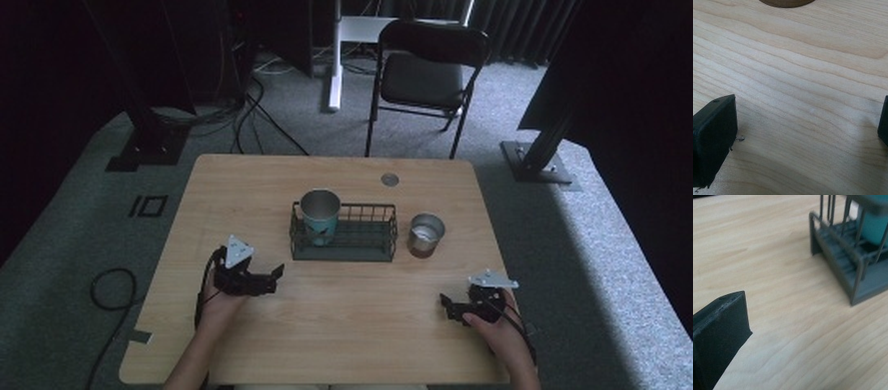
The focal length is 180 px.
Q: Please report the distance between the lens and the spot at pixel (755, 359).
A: approximately 15.3 cm
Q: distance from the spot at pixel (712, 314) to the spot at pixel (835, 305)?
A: approximately 13.3 cm
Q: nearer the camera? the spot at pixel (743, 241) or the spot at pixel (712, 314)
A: the spot at pixel (712, 314)
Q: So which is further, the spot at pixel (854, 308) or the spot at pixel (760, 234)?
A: the spot at pixel (760, 234)
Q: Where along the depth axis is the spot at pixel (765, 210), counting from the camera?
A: approximately 32.0 cm
